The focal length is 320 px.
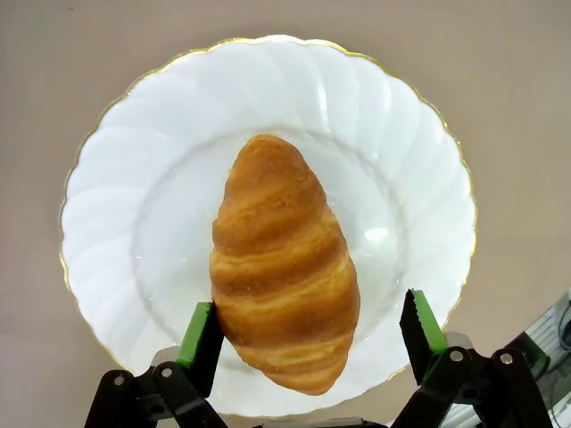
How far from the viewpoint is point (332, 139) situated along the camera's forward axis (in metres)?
0.139

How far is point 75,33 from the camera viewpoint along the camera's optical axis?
0.377ft

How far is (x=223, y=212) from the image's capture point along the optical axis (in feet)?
0.420

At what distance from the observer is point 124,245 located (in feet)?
0.478

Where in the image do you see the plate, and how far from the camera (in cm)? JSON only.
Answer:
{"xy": [116, 177], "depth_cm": 13.2}

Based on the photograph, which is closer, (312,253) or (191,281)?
(312,253)

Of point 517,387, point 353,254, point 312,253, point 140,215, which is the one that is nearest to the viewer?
point 517,387

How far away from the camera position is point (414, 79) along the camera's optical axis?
0.142 metres

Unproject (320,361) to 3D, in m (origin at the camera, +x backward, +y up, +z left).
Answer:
(-0.129, -0.061, -0.015)

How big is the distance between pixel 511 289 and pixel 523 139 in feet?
0.378

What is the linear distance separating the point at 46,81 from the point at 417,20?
189 mm

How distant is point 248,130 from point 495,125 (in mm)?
140

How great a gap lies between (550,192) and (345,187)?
0.535 feet

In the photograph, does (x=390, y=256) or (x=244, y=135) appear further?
(x=390, y=256)

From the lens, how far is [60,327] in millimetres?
172

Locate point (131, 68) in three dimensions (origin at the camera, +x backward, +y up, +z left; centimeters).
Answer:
(-12.7, 7.0, 7.1)

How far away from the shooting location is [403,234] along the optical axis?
16.3 centimetres

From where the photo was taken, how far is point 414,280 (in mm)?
174
